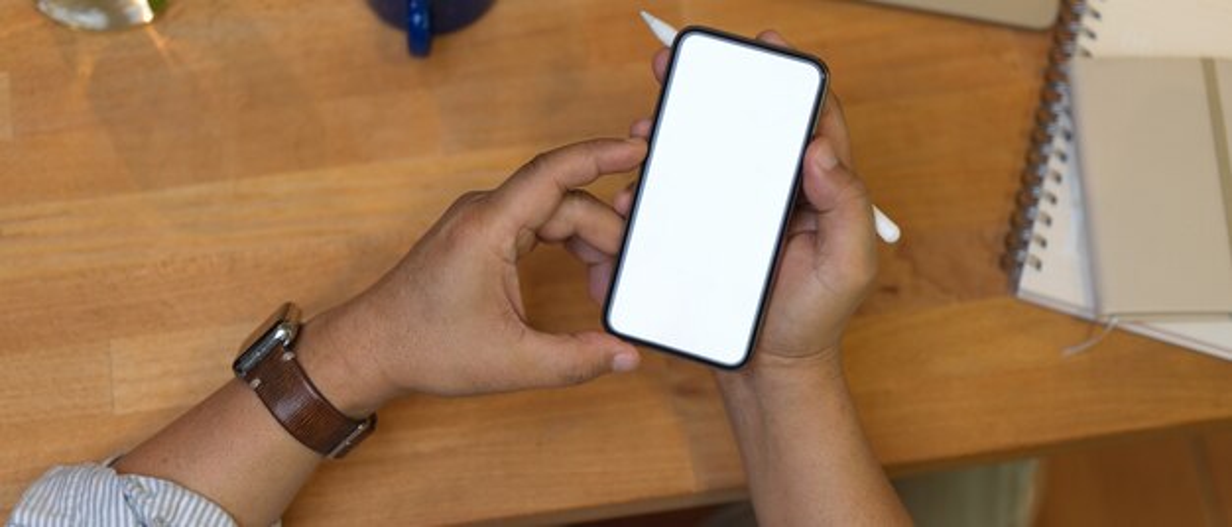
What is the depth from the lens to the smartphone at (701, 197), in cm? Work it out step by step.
Edge pixels: (757, 40), (670, 354)
Real size across the view: about 16.2 cm
Size in pixels = sqrt((757 - 670)^2 + (354 - 40)^2) = 326 px
Focal length: about 1200 px
Depth = focal length * real size / size in pixels = 1200 * 16.2 / 326 = 59.6 cm
